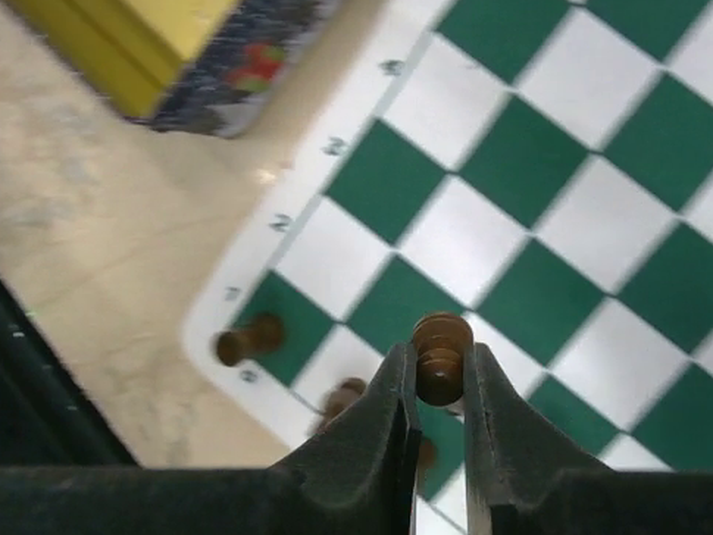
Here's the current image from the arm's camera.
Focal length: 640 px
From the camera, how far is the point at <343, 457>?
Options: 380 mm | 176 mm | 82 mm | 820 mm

82 mm

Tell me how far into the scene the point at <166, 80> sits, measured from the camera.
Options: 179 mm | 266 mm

266 mm

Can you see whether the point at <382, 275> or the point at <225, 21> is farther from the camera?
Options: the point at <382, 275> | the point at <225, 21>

the point at <382, 275>

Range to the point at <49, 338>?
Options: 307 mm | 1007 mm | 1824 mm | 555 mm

307 mm

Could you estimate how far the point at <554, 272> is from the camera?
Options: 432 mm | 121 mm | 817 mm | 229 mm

229 mm

